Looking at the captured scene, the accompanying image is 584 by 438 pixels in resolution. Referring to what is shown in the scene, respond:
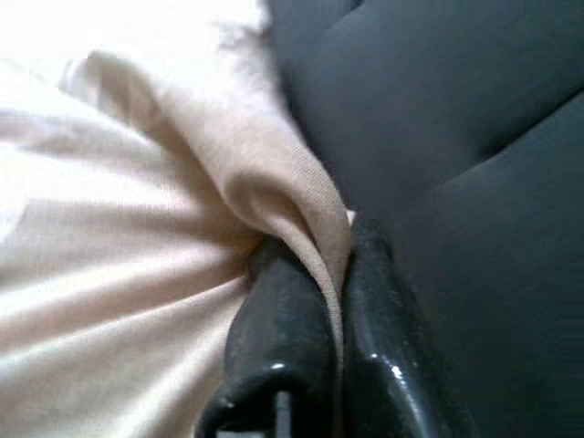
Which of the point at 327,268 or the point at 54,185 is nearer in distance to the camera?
the point at 327,268

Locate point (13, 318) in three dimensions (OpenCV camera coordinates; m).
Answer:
(-0.058, 0.021, 0.076)

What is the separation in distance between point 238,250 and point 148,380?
0.115 ft

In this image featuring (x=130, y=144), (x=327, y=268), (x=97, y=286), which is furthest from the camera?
(x=130, y=144)

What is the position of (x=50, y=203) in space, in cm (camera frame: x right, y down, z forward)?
(-6.1, -0.3, 9.3)

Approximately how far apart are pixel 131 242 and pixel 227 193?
0.110 ft

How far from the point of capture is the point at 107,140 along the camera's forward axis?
0.108m

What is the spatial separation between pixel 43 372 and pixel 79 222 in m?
0.036

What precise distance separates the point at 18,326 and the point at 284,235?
5.9 centimetres

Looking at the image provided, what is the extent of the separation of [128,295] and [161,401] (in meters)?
0.025

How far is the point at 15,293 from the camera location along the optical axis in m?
0.081

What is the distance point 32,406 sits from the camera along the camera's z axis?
0.229 feet

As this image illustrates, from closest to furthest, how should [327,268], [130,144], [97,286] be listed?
1. [327,268]
2. [97,286]
3. [130,144]

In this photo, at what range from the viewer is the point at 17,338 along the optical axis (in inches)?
2.93

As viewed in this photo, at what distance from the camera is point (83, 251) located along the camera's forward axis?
90 millimetres

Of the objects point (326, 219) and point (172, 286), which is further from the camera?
point (172, 286)

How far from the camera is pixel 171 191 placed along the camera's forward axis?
0.100 m

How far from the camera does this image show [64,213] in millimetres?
93

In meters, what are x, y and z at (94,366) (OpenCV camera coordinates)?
(-0.040, 0.030, 0.074)

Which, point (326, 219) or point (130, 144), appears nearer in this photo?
point (326, 219)

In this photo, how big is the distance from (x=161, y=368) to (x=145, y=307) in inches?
0.59

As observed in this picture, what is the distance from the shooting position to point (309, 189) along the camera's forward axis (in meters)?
0.065

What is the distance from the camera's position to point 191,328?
82mm
